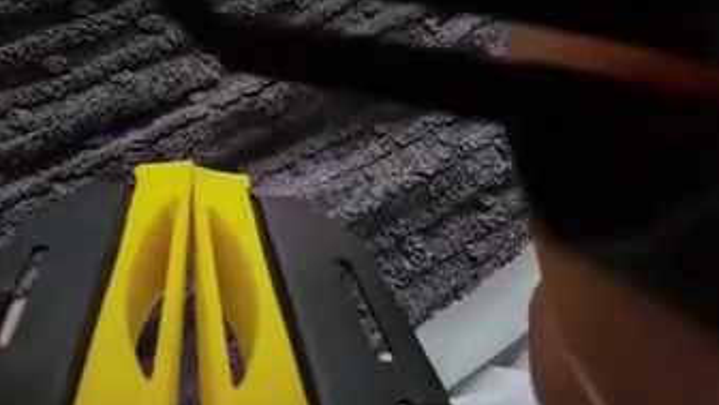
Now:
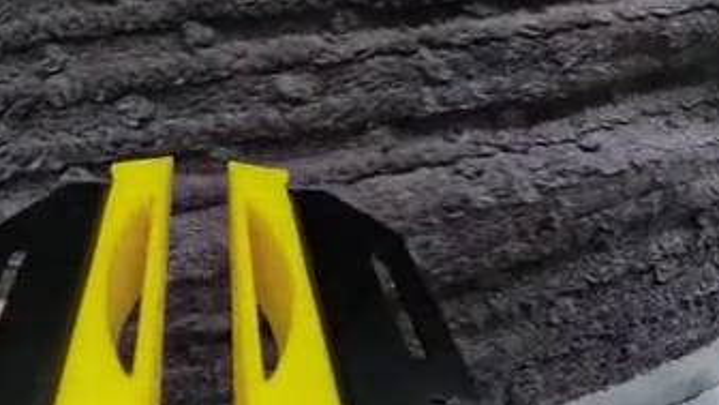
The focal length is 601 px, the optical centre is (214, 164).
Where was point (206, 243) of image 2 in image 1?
out of view
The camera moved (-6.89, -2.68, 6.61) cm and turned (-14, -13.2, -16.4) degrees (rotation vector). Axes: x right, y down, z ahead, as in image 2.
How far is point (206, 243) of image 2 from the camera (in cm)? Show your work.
Match in image 1: out of view, so can't triangulate
Estimated depth ≈ 18.7 cm
